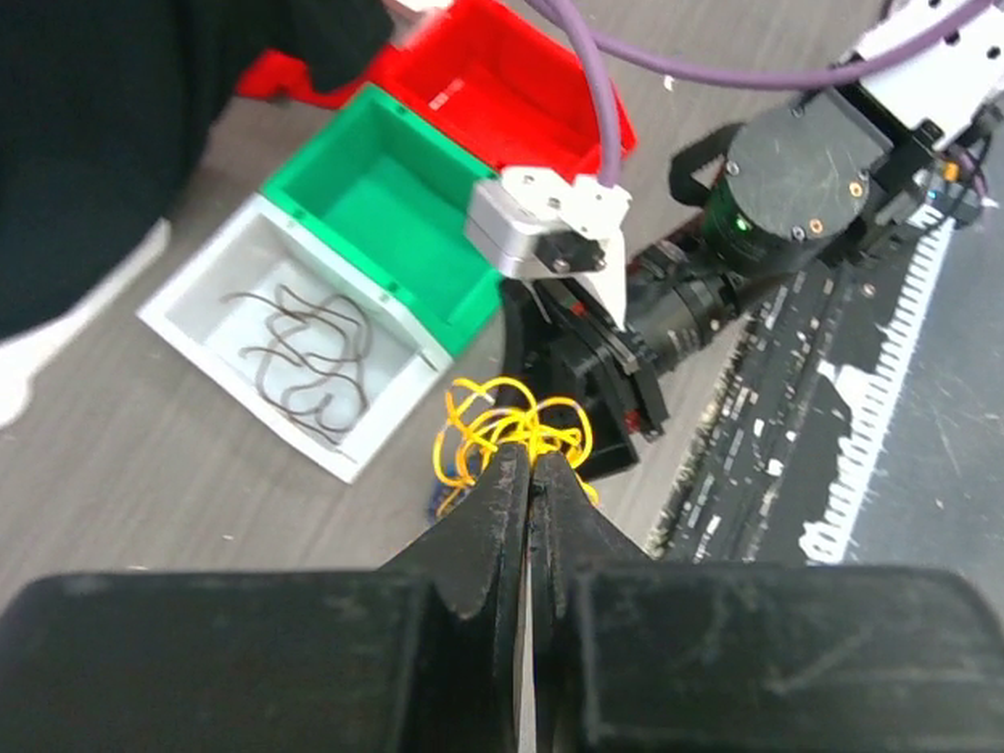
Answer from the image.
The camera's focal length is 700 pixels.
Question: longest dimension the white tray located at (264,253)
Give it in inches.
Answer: It measures roughly 7.3 in.

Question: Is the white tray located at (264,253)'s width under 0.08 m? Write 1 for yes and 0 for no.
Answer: 0

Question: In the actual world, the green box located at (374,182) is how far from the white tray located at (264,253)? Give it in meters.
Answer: Just about 0.114 m.

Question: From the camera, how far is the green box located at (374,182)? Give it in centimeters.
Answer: Its depth is about 58.9 cm.

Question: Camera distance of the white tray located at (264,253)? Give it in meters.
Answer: It's 0.534 m away.

